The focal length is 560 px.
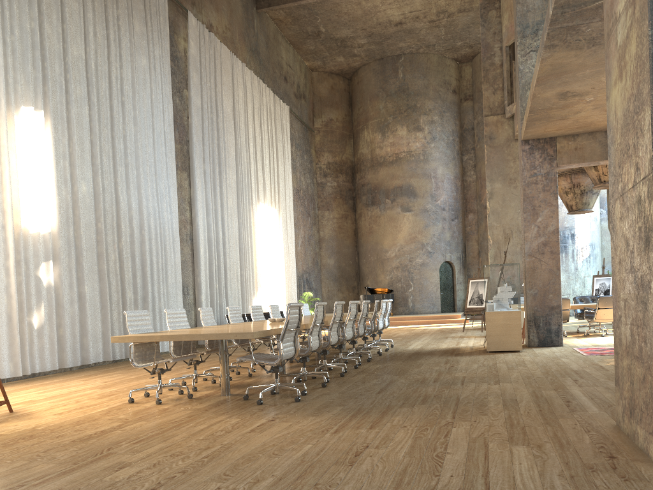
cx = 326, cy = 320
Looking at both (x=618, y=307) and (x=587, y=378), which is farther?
(x=587, y=378)

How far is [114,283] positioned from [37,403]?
503 centimetres

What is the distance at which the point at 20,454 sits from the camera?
4106mm

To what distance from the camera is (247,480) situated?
10.6ft

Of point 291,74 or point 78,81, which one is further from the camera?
point 291,74

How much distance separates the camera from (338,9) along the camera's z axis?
66.4 feet

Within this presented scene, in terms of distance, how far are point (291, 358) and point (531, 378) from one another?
2.85 m

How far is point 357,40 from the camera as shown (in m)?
22.7

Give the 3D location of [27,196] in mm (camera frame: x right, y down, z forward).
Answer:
(-4830, -2010, 9041)

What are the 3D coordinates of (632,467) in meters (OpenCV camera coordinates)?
(1.72, 0.82, 3.15)

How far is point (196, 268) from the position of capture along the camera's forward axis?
14509 mm

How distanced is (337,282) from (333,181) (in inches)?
183

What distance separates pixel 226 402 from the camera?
5929 millimetres

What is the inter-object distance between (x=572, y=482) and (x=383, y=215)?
22570mm

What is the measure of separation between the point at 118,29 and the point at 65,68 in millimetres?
2126

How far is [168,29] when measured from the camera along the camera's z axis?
13460mm

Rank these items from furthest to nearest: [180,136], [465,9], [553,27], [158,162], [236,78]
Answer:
[465,9]
[236,78]
[180,136]
[158,162]
[553,27]

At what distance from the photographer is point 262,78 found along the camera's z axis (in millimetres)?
19632

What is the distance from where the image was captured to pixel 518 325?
970 centimetres

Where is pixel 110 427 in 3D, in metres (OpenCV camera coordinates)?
(-1.90, 0.94, 4.92)

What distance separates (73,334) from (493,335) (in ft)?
24.4

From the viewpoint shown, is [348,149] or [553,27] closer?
[553,27]

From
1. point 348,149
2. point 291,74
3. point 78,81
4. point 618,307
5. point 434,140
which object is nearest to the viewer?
point 618,307
